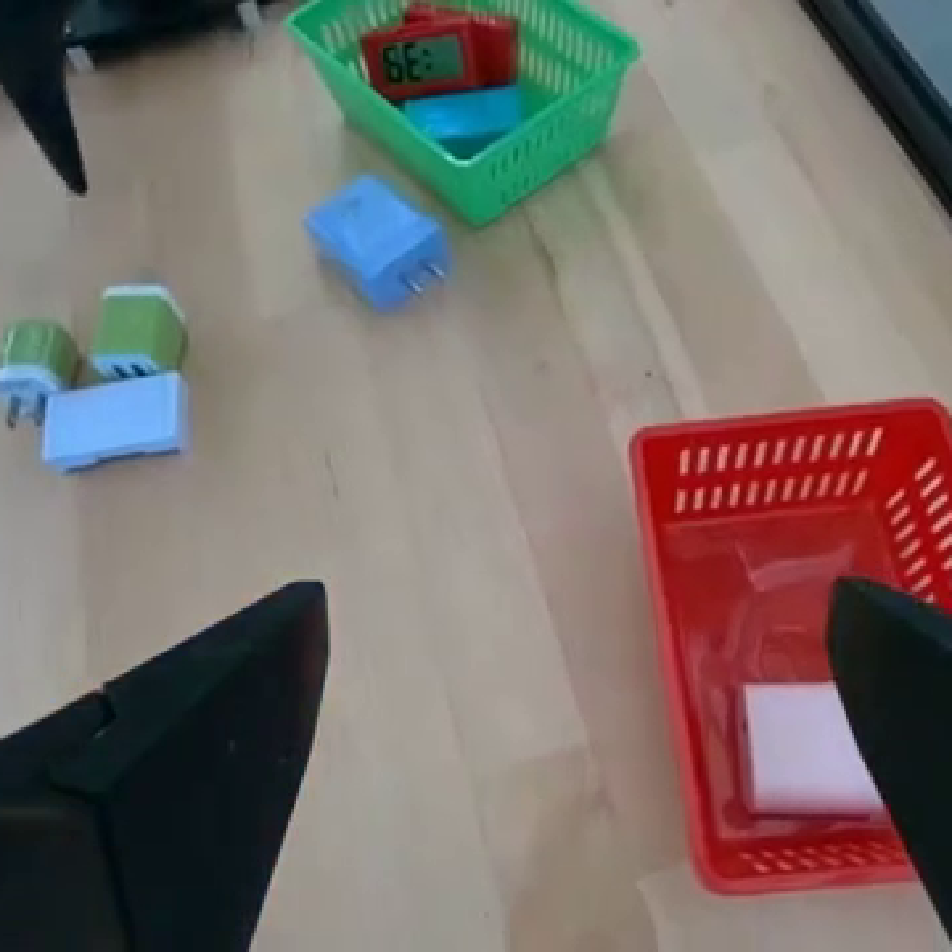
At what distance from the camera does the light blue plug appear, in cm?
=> 40.4
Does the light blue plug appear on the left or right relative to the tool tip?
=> left
